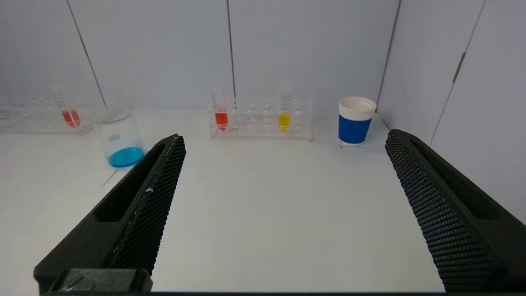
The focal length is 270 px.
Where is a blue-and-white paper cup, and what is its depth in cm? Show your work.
Position in the image: (356, 106)
Endpoints: (356, 145), (357, 96)
Apparent size = √((357 − 356)² + (145 − 96)²) = 49 px
Real size ≈ 10.9 cm
Depth = focal length × real size ÷ apparent size = 270 × 10.9 ÷ 49 = 60.1 cm
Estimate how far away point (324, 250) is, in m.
0.371
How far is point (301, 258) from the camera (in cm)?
36.1
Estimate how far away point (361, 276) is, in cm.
33.9
